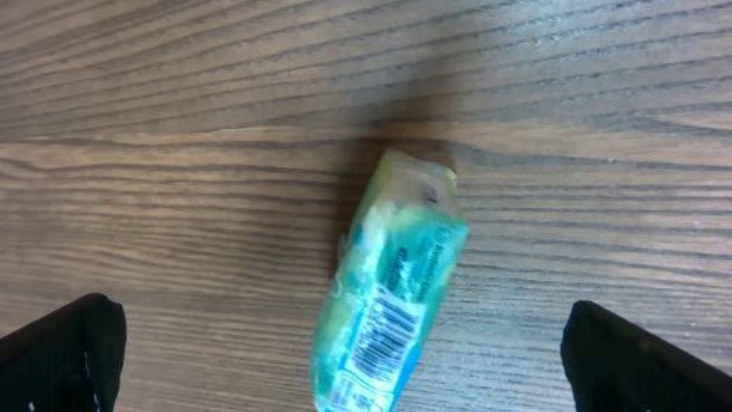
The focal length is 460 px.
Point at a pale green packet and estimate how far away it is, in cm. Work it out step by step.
Location: (408, 235)
Edge pixels: (338, 272), (436, 310)
Size in the image = sqrt((436 - 338)**2 + (310 - 272)**2) = 105 px
True size ~ 2.9 cm
Distance from the camera = focal length * true size / size in the image = 460 * 2.9 / 105 = 12.7 cm
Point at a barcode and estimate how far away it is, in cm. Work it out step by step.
Location: (385, 339)
Edge pixels: (361, 328), (408, 350)
Size in the image = sqrt((408 - 361)**2 + (350 - 328)**2) = 52 px
True size ~ 1.5 cm
Distance from the camera = focal length * true size / size in the image = 460 * 1.5 / 52 = 13.3 cm
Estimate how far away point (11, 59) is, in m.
0.203
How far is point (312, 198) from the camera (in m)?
0.180
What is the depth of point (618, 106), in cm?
14.6
